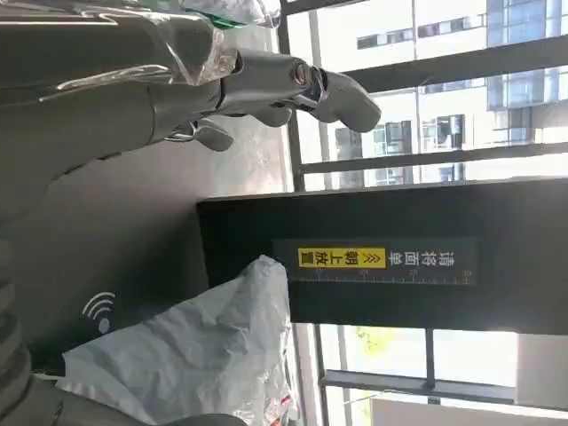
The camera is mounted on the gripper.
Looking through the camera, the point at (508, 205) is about 36.2cm away.
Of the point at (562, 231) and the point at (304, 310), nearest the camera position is the point at (562, 231).
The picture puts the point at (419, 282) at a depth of 39.6cm.
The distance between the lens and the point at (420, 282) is 39.6cm.
